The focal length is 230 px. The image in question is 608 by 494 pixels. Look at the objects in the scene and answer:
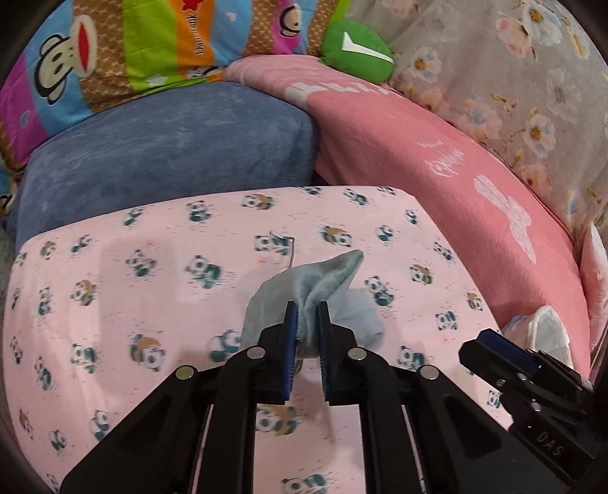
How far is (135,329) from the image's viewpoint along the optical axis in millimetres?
149

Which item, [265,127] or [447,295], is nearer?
[447,295]

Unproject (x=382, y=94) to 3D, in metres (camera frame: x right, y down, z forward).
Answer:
(0.256, -0.540, 0.658)

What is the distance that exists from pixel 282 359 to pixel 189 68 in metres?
0.784

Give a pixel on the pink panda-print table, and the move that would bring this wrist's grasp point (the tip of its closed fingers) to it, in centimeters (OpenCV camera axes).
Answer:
(152, 296), offset (-13.9, 0.8, 4.1)

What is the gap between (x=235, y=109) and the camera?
1.492 ft

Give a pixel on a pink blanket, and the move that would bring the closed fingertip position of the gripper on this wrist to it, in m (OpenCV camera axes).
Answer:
(456, 182), offset (0.280, -0.160, 0.238)

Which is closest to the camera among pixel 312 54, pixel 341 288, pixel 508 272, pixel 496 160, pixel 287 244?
pixel 341 288

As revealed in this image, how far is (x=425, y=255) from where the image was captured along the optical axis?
287 millimetres

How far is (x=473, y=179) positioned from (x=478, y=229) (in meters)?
0.147

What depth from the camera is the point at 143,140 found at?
1.032ft

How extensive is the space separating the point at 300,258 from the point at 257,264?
0.044 m

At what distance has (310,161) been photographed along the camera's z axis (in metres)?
0.597

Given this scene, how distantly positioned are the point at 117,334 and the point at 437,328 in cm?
31.8

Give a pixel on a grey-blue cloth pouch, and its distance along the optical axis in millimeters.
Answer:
(323, 277), 140 millimeters

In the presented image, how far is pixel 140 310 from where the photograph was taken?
6.30 inches

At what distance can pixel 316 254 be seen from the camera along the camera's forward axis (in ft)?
0.792

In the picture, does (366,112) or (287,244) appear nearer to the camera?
(287,244)

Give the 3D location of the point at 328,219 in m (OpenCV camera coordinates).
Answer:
(0.023, -0.035, 0.279)

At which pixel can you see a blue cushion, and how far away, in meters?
(163, 152), 0.310 meters

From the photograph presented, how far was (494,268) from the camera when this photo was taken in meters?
0.345
